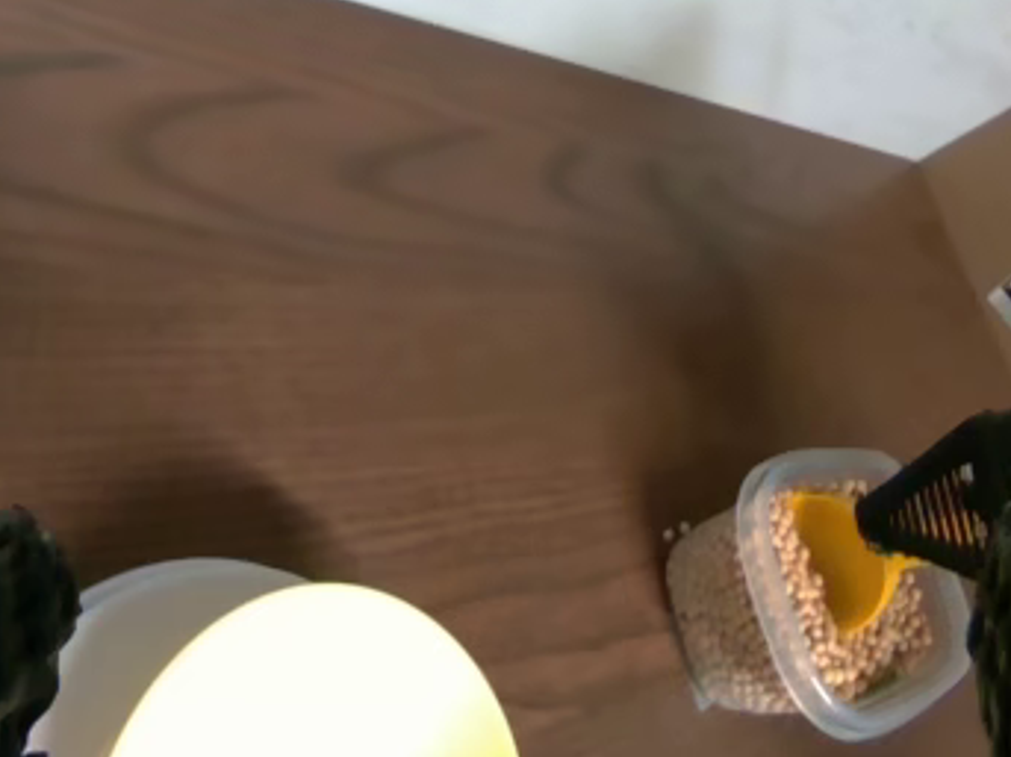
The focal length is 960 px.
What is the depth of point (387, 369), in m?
0.405
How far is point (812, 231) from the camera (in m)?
0.740
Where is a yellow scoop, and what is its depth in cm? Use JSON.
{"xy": [844, 593], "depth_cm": 44.3}
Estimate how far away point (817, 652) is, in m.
0.408
